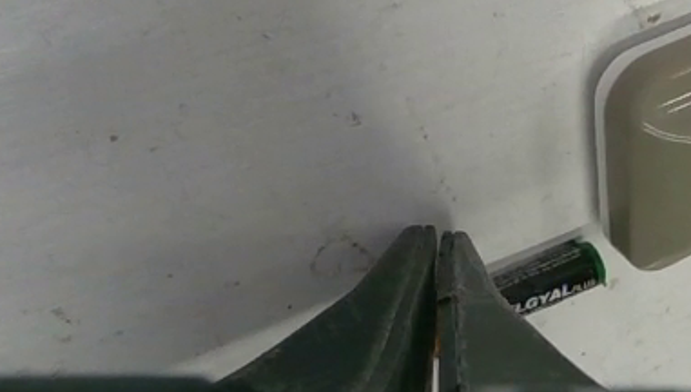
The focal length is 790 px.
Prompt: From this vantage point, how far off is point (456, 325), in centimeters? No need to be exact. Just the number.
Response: 9

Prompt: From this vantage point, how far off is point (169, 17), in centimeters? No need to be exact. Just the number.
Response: 11

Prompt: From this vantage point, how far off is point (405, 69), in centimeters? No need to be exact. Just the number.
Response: 13

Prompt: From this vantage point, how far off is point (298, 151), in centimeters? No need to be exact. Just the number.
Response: 13

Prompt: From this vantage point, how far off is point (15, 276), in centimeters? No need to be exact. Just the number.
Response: 13

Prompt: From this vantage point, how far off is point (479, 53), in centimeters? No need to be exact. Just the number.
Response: 13

